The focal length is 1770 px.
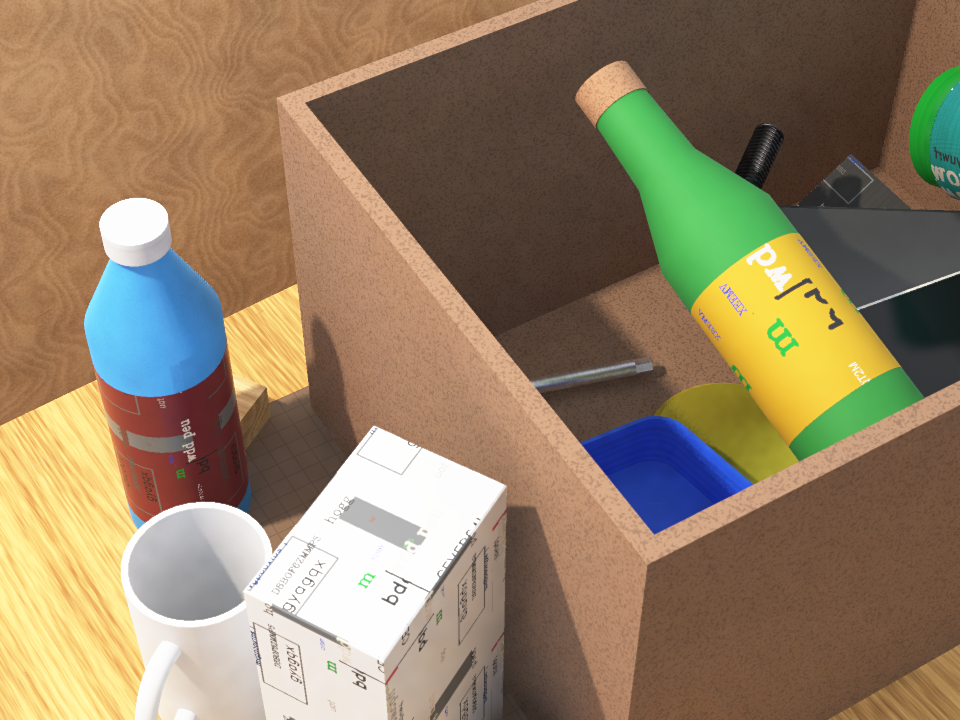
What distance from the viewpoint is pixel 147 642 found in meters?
0.78

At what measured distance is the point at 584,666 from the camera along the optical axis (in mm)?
742

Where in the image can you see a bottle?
[749, 278]

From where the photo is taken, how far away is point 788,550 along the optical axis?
69.3 cm

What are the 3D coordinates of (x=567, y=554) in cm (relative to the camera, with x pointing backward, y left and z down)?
(-70.7, -3.5, 7.8)

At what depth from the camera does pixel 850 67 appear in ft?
3.32

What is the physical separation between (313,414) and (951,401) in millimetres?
393

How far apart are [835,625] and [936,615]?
0.271ft

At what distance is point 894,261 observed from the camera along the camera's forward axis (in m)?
0.90

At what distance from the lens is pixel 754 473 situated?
0.89 m

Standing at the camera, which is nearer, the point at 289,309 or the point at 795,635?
the point at 795,635

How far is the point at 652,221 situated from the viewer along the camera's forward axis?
2.625 feet

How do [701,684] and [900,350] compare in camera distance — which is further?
[900,350]

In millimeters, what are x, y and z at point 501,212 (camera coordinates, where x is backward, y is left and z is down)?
(-933, -11, -78)

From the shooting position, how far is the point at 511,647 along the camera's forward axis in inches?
32.36

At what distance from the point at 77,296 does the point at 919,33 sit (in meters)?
0.72

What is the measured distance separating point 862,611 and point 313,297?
308mm

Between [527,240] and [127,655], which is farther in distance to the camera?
[527,240]
